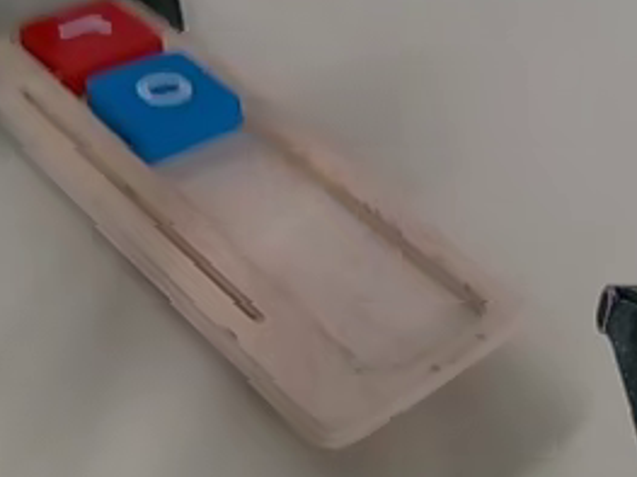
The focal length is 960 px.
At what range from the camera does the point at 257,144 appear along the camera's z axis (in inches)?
9.92

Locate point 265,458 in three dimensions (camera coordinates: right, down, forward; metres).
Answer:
(-0.011, 0.046, 0.198)

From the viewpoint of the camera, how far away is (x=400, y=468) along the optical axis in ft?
0.646

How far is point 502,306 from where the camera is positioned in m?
0.215

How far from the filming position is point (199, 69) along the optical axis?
265 mm

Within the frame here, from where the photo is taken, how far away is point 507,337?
0.692ft

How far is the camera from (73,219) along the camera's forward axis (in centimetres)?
23.8

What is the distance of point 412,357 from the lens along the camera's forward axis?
0.205 metres

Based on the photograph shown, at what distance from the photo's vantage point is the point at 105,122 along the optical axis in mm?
248

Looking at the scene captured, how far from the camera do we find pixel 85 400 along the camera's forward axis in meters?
0.204

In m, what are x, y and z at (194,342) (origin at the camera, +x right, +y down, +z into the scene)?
(-0.028, 0.024, 0.216)

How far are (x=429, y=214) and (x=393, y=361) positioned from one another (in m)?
0.059

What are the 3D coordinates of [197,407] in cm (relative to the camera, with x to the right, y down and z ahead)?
(-2.6, 3.7, 20.6)

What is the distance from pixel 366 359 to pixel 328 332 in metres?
0.011
